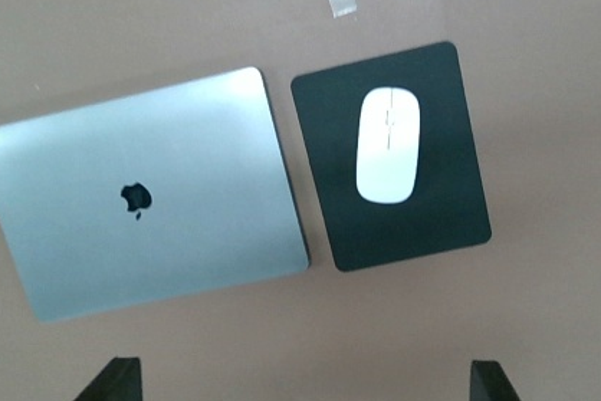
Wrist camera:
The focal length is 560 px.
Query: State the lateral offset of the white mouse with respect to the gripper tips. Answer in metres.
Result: 0.056 m to the right.
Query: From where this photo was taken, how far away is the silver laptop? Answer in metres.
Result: 0.560 m.
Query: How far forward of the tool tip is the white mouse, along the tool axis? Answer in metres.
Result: 0.379 m.
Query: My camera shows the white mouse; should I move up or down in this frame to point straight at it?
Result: Up.
